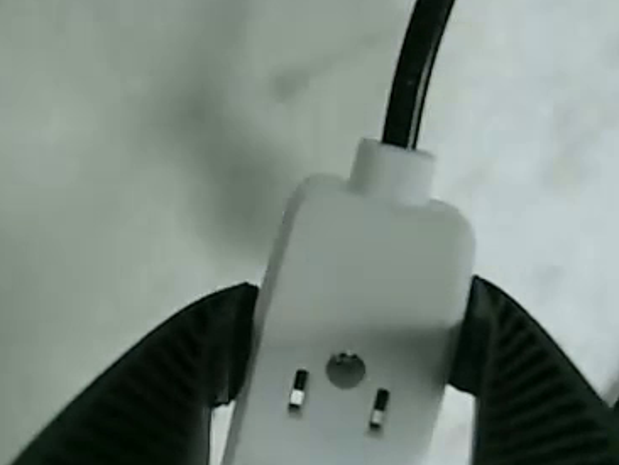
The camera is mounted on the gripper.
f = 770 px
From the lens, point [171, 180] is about 16 centimeters away.
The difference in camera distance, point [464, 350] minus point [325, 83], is -4 centimeters.
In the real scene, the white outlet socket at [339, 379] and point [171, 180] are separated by 6 centimeters, point to point.
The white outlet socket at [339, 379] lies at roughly 12 centimeters from the camera.
